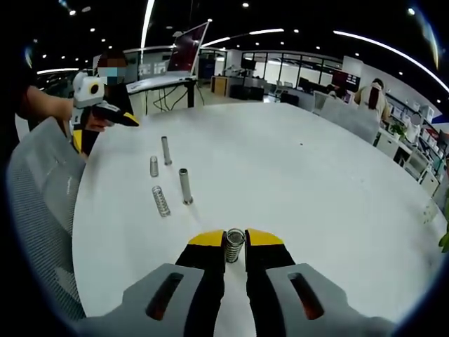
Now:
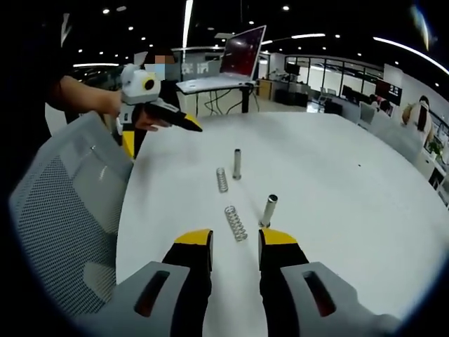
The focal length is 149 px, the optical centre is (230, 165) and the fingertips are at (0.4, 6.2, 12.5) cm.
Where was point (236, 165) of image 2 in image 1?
[164, 152]
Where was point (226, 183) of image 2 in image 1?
[157, 170]
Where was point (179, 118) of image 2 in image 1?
[120, 116]
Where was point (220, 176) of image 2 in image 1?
[153, 164]
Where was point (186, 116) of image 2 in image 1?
[125, 113]
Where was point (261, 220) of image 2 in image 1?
[184, 198]
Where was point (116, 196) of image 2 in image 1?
[71, 194]
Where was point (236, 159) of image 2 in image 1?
[163, 146]
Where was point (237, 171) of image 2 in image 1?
[167, 158]
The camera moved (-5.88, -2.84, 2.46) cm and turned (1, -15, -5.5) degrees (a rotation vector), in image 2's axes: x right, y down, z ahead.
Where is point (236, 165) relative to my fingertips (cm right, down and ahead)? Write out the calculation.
In image 1: (164, 152)
Lens distortion: too large to triangulate
Estimated depth ≈ 26.7 cm
Right of the camera = (x − centre x) × depth / focal length = (236 − 230) × 26.7 / 149 = 1.1 cm
Down from the camera = (y − centre y) × depth / focal length = (165 − 165) × 26.7 / 149 = 0.0 cm
Offset = (right, down, depth) − fingertips = (1.1, 0.0, 26.7) − (0.4, 6.2, 12.5) = (0.7, -6.2, 14.2) cm
Between the fingers? no
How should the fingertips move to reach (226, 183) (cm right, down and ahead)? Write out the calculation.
In image 1: (157, 170)
Lens distortion: too large to triangulate
Estimated depth ≈ 26.6 cm
Right of the camera = (x − centre x) × depth / focal length = (226 − 230) × 26.6 / 149 = -0.7 cm
Down from the camera = (y − centre y) × depth / focal length = (183 − 165) × 26.6 / 149 = 3.2 cm
Offset = (right, down, depth) − fingertips = (-0.7, 3.2, 26.6) − (0.4, 6.2, 12.5) = (-1.1, -3.0, 14.1) cm
Between the fingers? no
